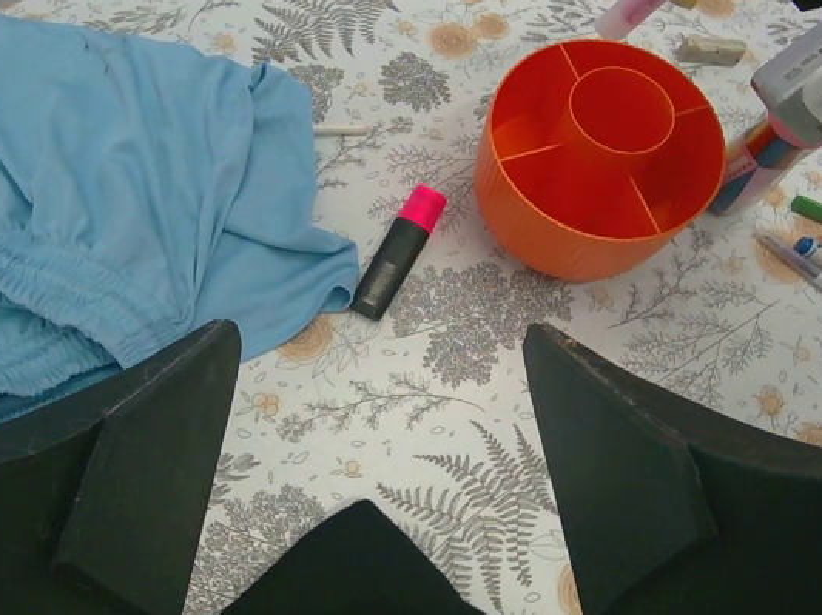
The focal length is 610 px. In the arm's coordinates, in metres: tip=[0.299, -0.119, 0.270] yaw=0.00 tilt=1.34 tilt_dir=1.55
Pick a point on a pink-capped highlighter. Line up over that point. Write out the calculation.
Pink-capped highlighter: pixel (406, 238)
Going straight down, the gripper lands at: (345, 473)
Offset right in the image ≈ 0.036 m
Offset up in the image ≈ 0.154 m
Image right, in the arm's axes = (cos(yaw), sin(yaw)) = (cos(0.00), sin(0.00)) = (1.000, 0.000)
Image up, in the arm's axes = (-sin(yaw), cos(yaw)) = (0.000, 1.000)
Move = offset right × image right + offset up × image up = 0.036 × (1.000, 0.000) + 0.154 × (0.000, 1.000) = (0.036, 0.154) m
Target = tip + move = (0.299, -0.119) + (0.036, 0.154) = (0.335, 0.035) m
Length of the move = √(0.036² + 0.154²) = 0.158 m
Lined up already (within 0.02 m)? 0.158 ≥ 0.02, so no
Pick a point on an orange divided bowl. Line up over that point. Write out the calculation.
Orange divided bowl: pixel (602, 153)
Going straight down, the gripper lands at: (345, 473)
Offset right in the image ≈ 0.138 m
Offset up in the image ≈ 0.163 m
Image right, in the arm's axes = (cos(yaw), sin(yaw)) = (cos(0.00), sin(0.00)) = (1.000, 0.000)
Image up, in the arm's axes = (-sin(yaw), cos(yaw)) = (0.000, 1.000)
Move = offset right × image right + offset up × image up = 0.138 × (1.000, 0.000) + 0.163 × (0.000, 1.000) = (0.138, 0.163) m
Target = tip + move = (0.299, -0.119) + (0.138, 0.163) = (0.437, 0.044) m
Length of the move = √(0.138² + 0.163²) = 0.214 m
Lined up already (within 0.02 m)? 0.214 ≥ 0.02, so no
